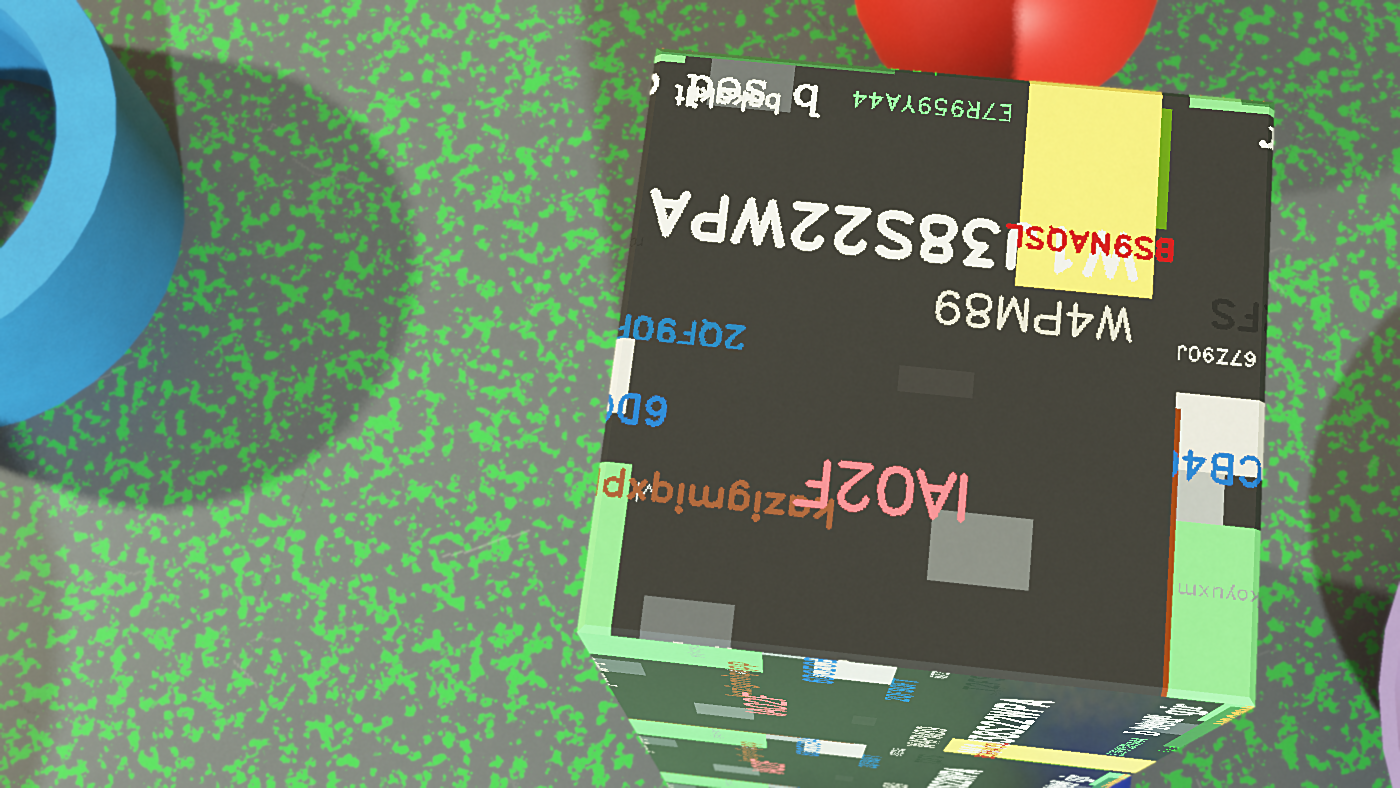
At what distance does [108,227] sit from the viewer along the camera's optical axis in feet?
1.303

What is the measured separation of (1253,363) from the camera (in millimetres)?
210

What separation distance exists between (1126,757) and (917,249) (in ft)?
0.265

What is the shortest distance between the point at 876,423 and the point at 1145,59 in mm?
261

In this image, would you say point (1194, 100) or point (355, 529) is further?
point (355, 529)

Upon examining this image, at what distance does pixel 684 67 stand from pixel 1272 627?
23.5 cm

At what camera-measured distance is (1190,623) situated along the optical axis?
0.202 metres

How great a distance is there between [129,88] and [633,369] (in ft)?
0.789

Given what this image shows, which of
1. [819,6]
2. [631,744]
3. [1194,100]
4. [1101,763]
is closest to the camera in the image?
[1194,100]

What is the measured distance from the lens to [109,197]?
0.394 m

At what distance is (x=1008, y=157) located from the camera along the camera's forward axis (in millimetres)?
218

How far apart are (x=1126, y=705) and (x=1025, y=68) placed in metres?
0.213

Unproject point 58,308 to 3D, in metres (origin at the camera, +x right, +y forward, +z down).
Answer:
(-0.134, 0.396, -0.018)

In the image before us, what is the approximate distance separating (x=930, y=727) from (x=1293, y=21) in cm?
26.1

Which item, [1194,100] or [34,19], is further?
[34,19]

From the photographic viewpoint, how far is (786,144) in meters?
0.219

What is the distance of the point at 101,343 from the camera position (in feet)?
1.376

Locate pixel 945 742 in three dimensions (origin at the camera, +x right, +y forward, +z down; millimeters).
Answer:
(34, 259, 48)

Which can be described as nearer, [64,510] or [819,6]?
[64,510]

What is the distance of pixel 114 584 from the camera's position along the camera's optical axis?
1.362 feet

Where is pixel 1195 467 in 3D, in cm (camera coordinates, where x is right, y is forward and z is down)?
(5.4, 20.6, 0.8)

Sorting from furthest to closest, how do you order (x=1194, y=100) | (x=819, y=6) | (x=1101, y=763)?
(x=819, y=6)
(x=1101, y=763)
(x=1194, y=100)

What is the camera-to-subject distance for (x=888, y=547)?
0.673ft
